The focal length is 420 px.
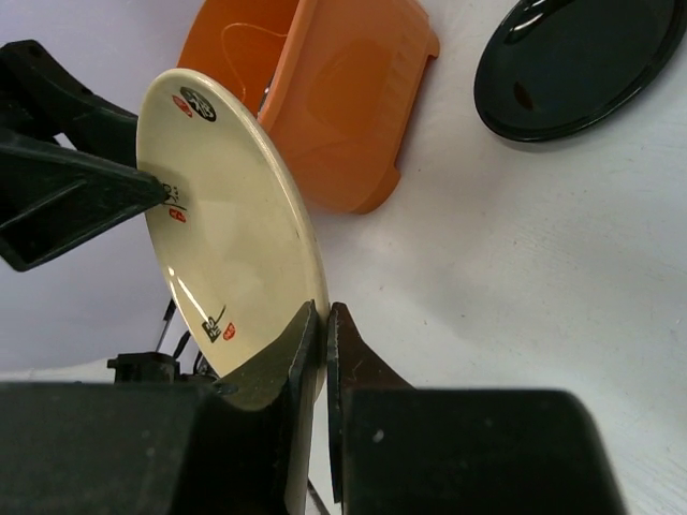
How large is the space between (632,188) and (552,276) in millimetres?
74

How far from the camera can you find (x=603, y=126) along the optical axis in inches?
11.43

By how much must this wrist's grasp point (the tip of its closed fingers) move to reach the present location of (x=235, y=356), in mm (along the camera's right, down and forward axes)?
(-50, 32, 68)

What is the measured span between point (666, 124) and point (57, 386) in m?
0.334

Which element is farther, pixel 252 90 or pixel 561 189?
pixel 252 90

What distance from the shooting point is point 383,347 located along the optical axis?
391mm

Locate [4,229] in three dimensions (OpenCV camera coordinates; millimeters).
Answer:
(-165, -17, 202)

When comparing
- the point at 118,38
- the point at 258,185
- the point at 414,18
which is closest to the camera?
the point at 258,185

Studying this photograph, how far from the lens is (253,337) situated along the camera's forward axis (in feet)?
0.694

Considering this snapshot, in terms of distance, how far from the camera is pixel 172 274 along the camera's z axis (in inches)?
9.35

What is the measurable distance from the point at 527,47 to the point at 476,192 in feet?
0.411

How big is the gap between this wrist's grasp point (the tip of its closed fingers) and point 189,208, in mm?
110

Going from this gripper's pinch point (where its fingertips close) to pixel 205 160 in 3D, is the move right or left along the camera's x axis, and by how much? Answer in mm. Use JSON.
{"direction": "left", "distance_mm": 57}

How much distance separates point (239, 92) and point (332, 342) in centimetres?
65.1

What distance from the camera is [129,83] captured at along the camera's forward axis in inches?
25.79

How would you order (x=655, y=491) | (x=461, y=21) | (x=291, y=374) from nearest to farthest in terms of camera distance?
(x=291, y=374) → (x=655, y=491) → (x=461, y=21)

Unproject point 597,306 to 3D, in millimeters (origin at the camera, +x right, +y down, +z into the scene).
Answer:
(160, 27, 263)

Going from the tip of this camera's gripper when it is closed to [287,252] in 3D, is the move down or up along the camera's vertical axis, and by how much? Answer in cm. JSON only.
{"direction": "up", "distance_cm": 2.1}

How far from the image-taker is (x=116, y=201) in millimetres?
204

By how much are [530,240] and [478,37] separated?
0.223 meters

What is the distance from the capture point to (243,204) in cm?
18.7

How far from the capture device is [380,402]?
1.26 inches

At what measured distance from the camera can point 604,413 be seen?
0.803 feet

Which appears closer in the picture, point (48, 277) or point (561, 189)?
point (561, 189)

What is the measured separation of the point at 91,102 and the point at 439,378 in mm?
305

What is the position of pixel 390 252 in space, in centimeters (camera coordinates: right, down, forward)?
(4.6, -1.1, 41.8)

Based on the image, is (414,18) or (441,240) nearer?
(441,240)
